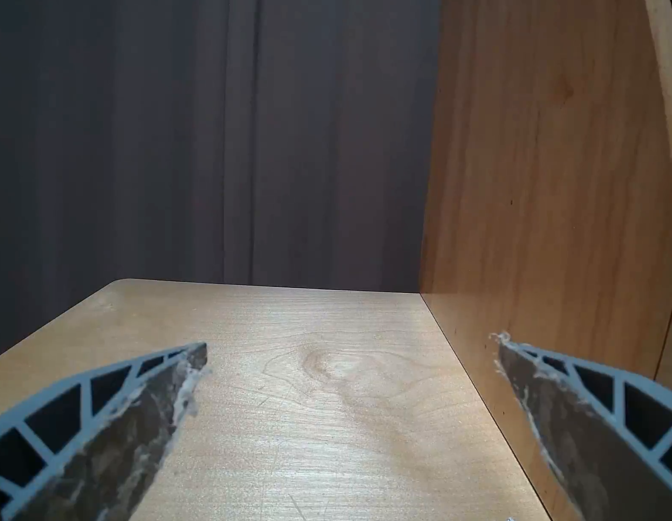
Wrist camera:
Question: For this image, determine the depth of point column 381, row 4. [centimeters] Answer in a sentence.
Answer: The depth is 87.5 cm.

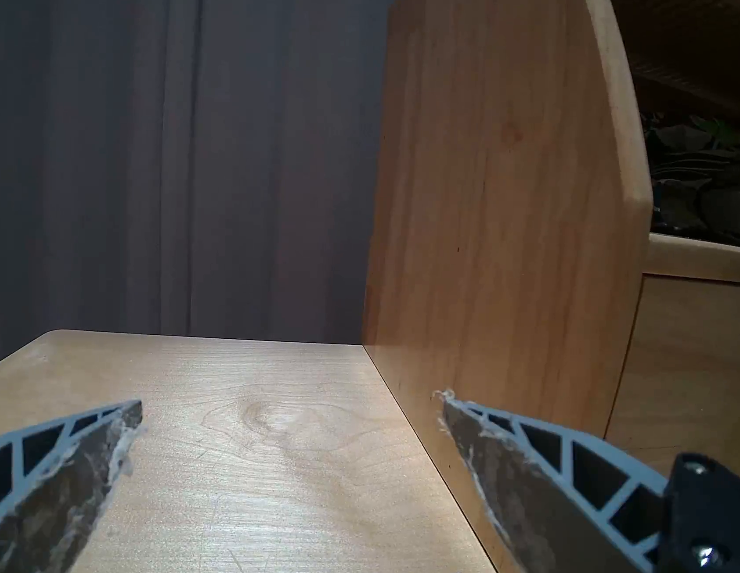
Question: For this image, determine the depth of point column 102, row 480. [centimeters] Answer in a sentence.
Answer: The depth is 8.5 cm.

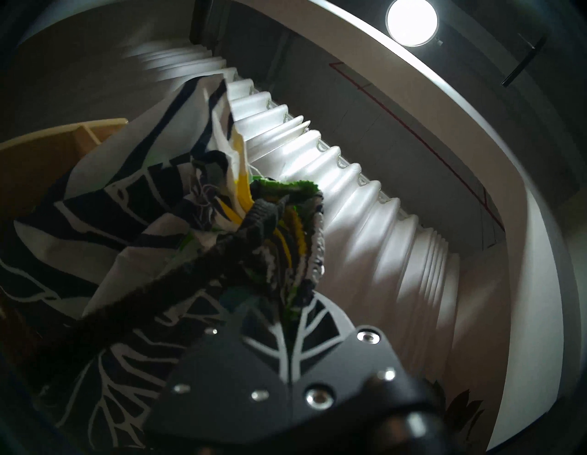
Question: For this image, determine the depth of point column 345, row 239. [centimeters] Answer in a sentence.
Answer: The depth is 142.3 cm.

